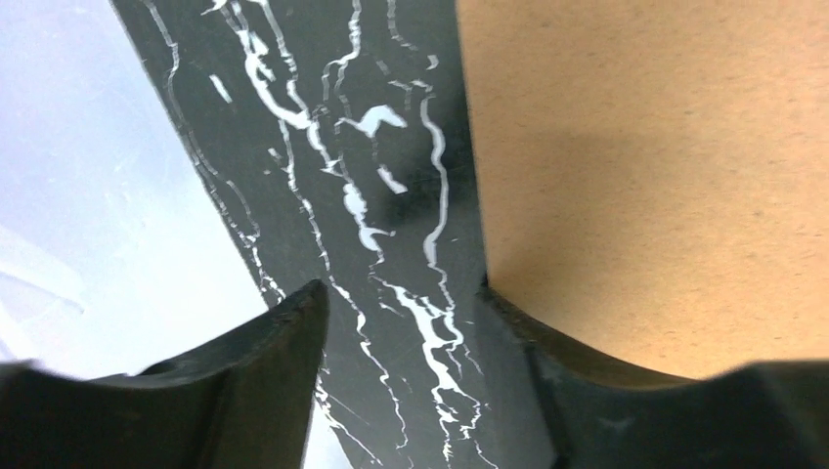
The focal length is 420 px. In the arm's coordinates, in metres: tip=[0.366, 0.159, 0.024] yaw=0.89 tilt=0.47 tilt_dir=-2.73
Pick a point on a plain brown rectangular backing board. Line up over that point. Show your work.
Plain brown rectangular backing board: pixel (648, 103)
Where the gripper would land: (413, 268)
Error right in the image ≈ 0.056 m
Error up in the image ≈ 0.074 m
Image right, in the arm's axes = (cos(yaw), sin(yaw)) = (cos(0.89), sin(0.89)) = (0.629, 0.777)
Image up, in the arm's axes = (-sin(yaw), cos(yaw)) = (-0.777, 0.629)
Move = error right × image right + error up × image up = 0.056 × (0.629, 0.777) + 0.074 × (-0.777, 0.629) = (-0.022, 0.090) m
New position = tip + move = (0.366, 0.159) + (-0.022, 0.090) = (0.344, 0.249) m
Length of the move = √((-0.022)² + 0.090²) = 0.093 m
Lined up before moving (within 0.02 m)? 0.093 ≥ 0.02, so no
